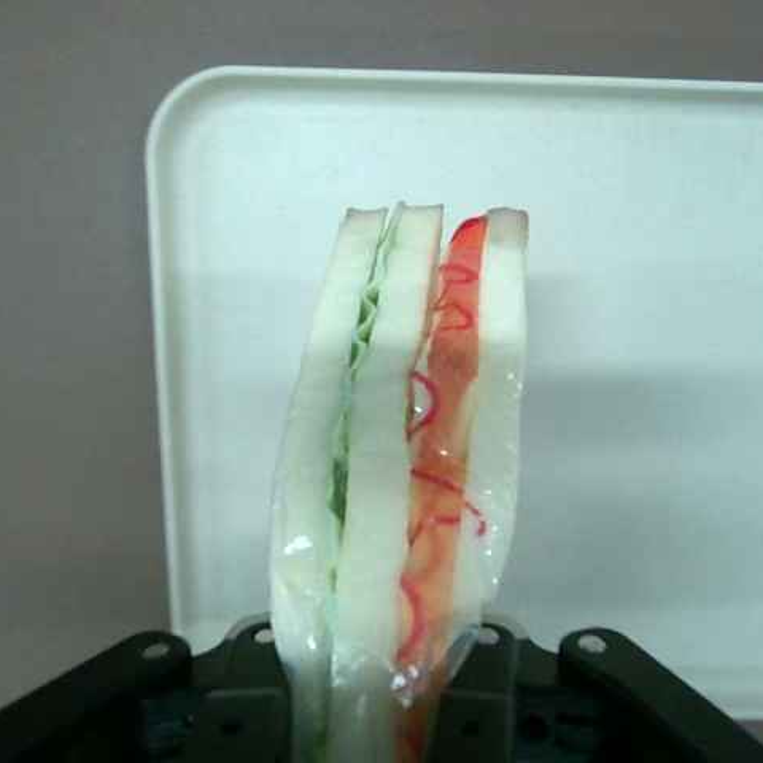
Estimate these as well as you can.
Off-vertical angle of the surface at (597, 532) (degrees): 89
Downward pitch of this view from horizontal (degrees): 80
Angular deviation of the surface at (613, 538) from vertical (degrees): 90
